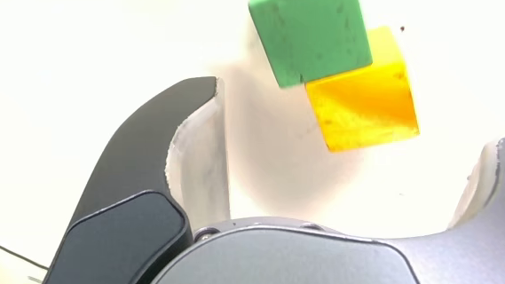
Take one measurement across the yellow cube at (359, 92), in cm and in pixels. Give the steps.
Physical size ≈ 4.0 cm
Opposite edges: (312, 106), (408, 78)
Apparent size = sqrt((408 - 312)^2 + (106 - 78)^2) = 100 px
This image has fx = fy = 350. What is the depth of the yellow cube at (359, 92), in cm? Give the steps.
Depth = focal length * physical size / apparent size = 350 * 4.0 / 100 = 14.0 cm
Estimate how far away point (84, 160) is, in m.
0.272
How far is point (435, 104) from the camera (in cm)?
18.4
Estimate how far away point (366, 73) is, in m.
0.142
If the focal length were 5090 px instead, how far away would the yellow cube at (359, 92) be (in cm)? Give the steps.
Depth = focal length * physical size / apparent size = 5090 * 4.0 / 100 = 203.6 cm
